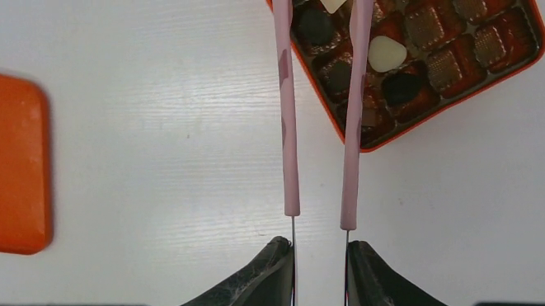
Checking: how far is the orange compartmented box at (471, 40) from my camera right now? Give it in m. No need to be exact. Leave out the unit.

0.29

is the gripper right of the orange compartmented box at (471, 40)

no

